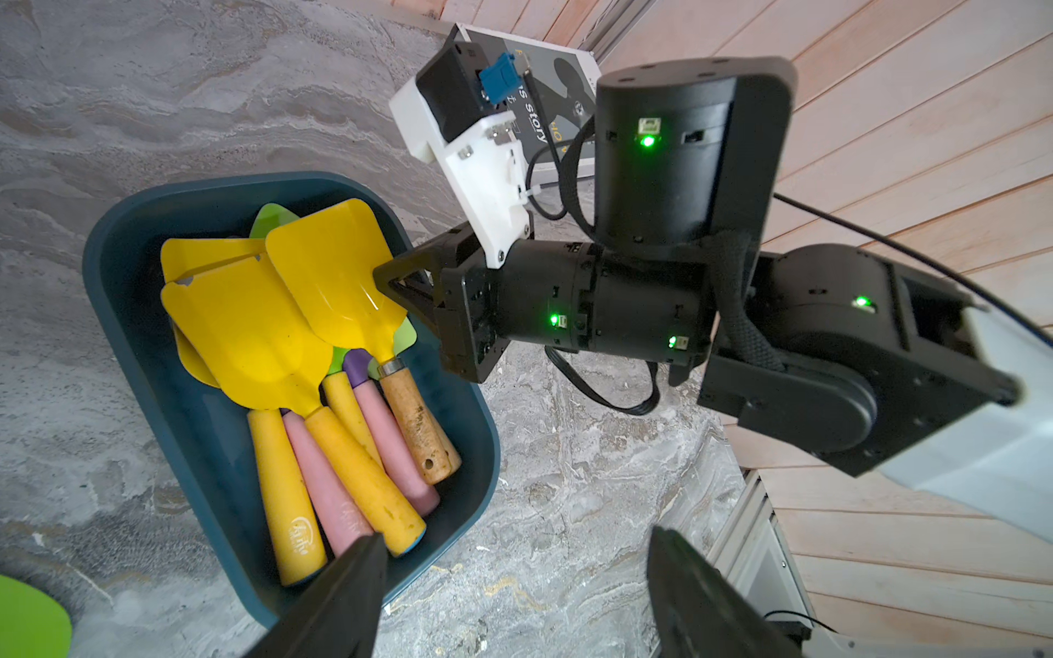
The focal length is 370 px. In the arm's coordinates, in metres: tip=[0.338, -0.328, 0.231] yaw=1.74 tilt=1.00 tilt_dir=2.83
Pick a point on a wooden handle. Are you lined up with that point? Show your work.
Wooden handle: pixel (411, 412)
Where the gripper would land if lowered vertically: (352, 513)
Offset right in the image ≈ 0.029 m
Offset up in the image ≈ 0.061 m
Image right, in the arm's axes = (cos(yaw), sin(yaw)) = (cos(1.74), sin(1.74)) = (-0.168, 0.986)
Image up, in the arm's axes = (-sin(yaw), cos(yaw)) = (-0.986, -0.168)
Move = offset right × image right + offset up × image up = 0.029 × (-0.168, 0.986) + 0.061 × (-0.986, -0.168) = (-0.065, 0.018) m
Target = tip + move = (0.338, -0.328) + (-0.065, 0.018) = (0.273, -0.310) m
Length of the move = √((-0.065)² + 0.018²) = 0.067 m
Lined up (within 0.02 m)? 0.067 ≥ 0.02, so no
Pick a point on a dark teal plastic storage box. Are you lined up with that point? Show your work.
Dark teal plastic storage box: pixel (199, 423)
Where the gripper would land if lowered vertically: (352, 513)
Offset right in the image ≈ -0.088 m
Offset up in the image ≈ 0.050 m
Image right, in the arm's axes = (cos(yaw), sin(yaw)) = (cos(1.74), sin(1.74)) = (-0.168, 0.986)
Image up, in the arm's axes = (-sin(yaw), cos(yaw)) = (-0.986, -0.168)
Move = offset right × image right + offset up × image up = -0.088 × (-0.168, 0.986) + 0.050 × (-0.986, -0.168) = (-0.035, -0.095) m
Target = tip + move = (0.338, -0.328) + (-0.035, -0.095) = (0.303, -0.423) m
Length of the move = √((-0.035)² + (-0.095)²) = 0.101 m
Lined up (within 0.02 m)? 0.101 ≥ 0.02, so no
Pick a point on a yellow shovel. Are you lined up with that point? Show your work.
Yellow shovel: pixel (327, 250)
Where the gripper would land if lowered vertically: (352, 513)
Offset right in the image ≈ -0.044 m
Offset up in the image ≈ 0.146 m
Image right, in the arm's axes = (cos(yaw), sin(yaw)) = (cos(1.74), sin(1.74)) = (-0.168, 0.986)
Image up, in the arm's axes = (-sin(yaw), cos(yaw)) = (-0.986, -0.168)
Move = offset right × image right + offset up × image up = -0.044 × (-0.168, 0.986) + 0.146 × (-0.986, -0.168) = (-0.137, -0.068) m
Target = tip + move = (0.338, -0.328) + (-0.137, -0.068) = (0.201, -0.396) m
Length of the move = √((-0.137)² + (-0.068)²) = 0.153 m
Lined up (within 0.02 m)? 0.153 ≥ 0.02, so no
